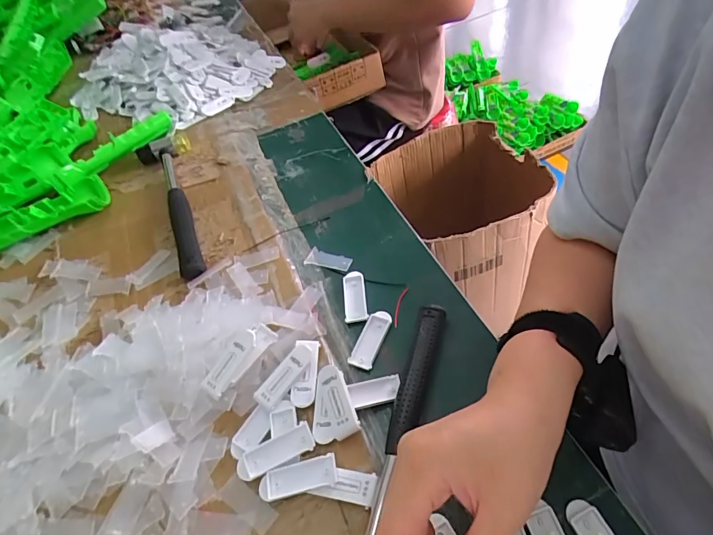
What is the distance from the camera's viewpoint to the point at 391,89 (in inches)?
33.15

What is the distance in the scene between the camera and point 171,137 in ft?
1.91

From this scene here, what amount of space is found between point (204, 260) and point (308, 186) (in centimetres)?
14.9

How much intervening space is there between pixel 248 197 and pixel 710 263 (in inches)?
17.86

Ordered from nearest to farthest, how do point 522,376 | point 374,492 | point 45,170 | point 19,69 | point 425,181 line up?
point 522,376
point 374,492
point 45,170
point 19,69
point 425,181

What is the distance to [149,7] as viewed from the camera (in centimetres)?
89.8

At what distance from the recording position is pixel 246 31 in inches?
33.26

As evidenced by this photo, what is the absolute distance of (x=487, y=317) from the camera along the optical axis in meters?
0.98

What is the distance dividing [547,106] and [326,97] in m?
1.04

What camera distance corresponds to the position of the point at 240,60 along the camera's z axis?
727 millimetres

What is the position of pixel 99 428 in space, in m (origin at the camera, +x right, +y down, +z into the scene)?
(-0.198, 0.126, 0.354)

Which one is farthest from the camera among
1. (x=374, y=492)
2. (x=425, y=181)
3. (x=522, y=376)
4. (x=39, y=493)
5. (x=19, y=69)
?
(x=425, y=181)

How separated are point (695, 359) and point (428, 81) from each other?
2.395 feet

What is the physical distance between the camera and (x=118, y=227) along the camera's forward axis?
1.732ft

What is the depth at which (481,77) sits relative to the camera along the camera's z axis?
1692mm

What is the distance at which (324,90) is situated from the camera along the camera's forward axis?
0.79m

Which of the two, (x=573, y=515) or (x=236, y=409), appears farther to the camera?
(x=236, y=409)

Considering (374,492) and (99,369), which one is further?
(99,369)

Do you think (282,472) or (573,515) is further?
(282,472)

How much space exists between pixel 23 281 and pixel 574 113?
1602 mm

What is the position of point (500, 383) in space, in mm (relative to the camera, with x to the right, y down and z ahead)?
(91, 73, 258)

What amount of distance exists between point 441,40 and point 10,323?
727 mm

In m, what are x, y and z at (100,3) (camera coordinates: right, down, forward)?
(-0.451, -0.472, 0.811)
